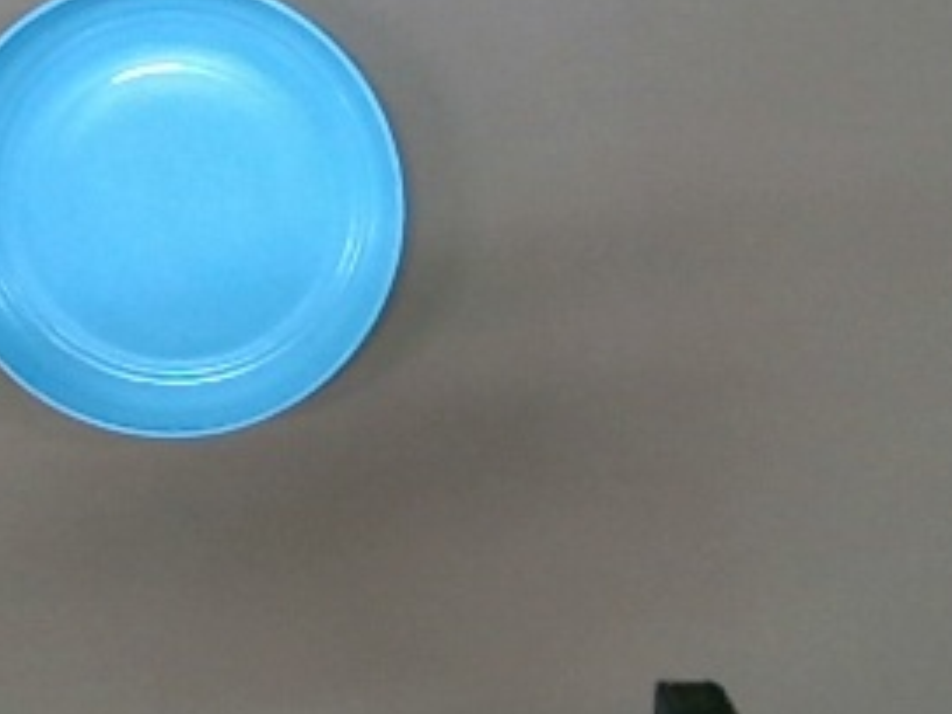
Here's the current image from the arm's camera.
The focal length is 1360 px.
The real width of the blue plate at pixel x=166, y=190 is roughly 0.198 m.
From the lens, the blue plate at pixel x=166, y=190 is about 0.587 m away.
